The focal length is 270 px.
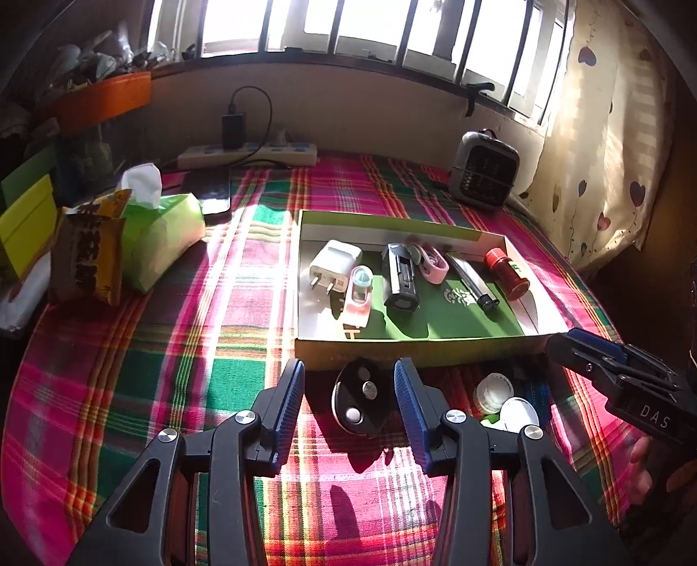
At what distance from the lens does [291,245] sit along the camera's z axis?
0.834 ft

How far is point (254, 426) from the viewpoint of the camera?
0.073 meters

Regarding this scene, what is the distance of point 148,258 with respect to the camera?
178mm

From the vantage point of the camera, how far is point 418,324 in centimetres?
20.7

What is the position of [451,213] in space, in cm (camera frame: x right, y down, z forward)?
(16.2, -12.8, 38.1)

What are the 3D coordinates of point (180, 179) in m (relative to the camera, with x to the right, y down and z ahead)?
(-0.265, -0.186, 0.338)

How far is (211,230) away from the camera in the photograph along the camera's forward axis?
254 millimetres

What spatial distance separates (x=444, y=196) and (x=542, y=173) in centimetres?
34.3

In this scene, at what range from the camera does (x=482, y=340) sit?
0.163 meters

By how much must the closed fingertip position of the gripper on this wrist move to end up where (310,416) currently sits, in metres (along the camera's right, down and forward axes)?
(-0.022, 0.036, 0.017)

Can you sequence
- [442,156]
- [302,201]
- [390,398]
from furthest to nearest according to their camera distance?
[442,156]
[302,201]
[390,398]

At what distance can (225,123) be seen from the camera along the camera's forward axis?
13.91 inches

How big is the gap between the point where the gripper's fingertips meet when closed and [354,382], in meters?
0.020

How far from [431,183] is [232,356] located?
468mm

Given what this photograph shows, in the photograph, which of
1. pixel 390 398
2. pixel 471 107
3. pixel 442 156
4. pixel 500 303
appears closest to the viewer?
pixel 390 398

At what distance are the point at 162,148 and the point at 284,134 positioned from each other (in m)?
0.288

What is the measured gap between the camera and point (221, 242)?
0.798 ft

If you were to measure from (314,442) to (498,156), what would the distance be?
471 millimetres

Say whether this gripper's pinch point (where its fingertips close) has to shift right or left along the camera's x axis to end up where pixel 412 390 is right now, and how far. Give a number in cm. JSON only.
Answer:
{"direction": "right", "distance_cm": 2.4}

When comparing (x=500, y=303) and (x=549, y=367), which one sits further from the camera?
(x=500, y=303)

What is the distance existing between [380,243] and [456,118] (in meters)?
0.444

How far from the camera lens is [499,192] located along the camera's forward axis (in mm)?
393

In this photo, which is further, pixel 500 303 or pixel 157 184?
pixel 500 303

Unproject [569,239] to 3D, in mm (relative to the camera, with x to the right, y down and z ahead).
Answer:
(536, -138, 473)

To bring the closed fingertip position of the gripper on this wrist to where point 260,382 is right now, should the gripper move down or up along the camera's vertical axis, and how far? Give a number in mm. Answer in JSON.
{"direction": "down", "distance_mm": 19}

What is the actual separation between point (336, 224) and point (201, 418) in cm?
20.2

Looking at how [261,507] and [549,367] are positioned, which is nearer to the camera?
[261,507]
